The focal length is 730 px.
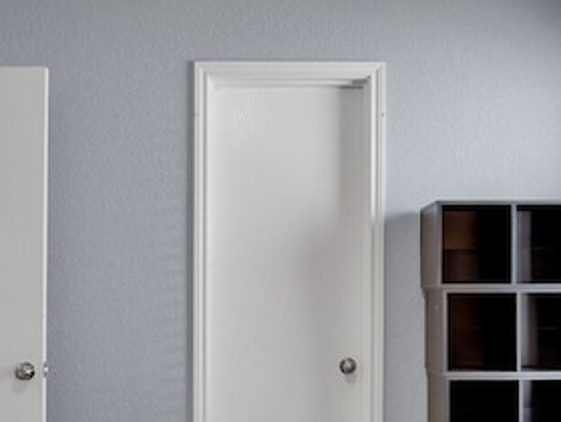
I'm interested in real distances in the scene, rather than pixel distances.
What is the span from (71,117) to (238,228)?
800mm

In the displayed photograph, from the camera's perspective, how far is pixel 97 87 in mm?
2982

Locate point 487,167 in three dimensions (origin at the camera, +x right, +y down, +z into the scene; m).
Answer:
(0.83, -0.16, 3.01)

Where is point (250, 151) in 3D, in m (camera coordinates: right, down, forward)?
(-0.13, -0.24, 3.08)

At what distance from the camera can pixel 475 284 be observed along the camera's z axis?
2.68 metres

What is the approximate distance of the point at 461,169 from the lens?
118 inches

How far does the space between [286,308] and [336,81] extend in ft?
3.10

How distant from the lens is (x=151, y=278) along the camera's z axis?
9.52 feet

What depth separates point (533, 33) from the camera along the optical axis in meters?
3.09

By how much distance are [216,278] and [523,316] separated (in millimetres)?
1220

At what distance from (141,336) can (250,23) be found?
1.33 meters

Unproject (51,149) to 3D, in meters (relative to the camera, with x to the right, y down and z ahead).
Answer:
(-0.92, -0.24, 2.95)

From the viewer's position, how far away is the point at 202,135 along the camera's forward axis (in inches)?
117

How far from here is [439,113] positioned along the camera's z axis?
3032mm

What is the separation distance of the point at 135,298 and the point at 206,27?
1124 millimetres

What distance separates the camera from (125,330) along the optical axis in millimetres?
2876

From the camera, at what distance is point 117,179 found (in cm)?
294

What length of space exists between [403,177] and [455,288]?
55cm
